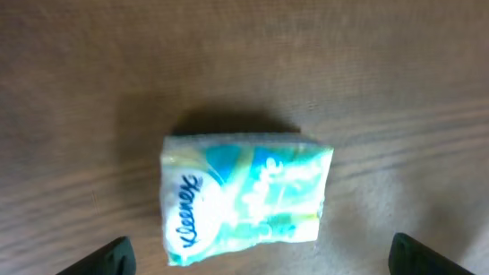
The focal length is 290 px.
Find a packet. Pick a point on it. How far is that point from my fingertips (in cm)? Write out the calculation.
Where the fingertips would meet: pixel (261, 252), depth ≈ 9.5 cm
Packet: pixel (242, 193), depth ≈ 12.6 cm
Ahead = object depth − fingertip depth = 12.6 − 9.5 = 3.1 cm
Right of the fingertips ≈ -0.9 cm
Down from the fingertips ≈ -1.5 cm
Straight-line distance = √(ahead² + right² + down²) = √(3.1² + (-0.9)² + (-1.5)²) = 3.6 cm
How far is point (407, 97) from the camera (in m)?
0.18
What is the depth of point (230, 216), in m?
0.13
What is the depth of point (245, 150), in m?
0.12
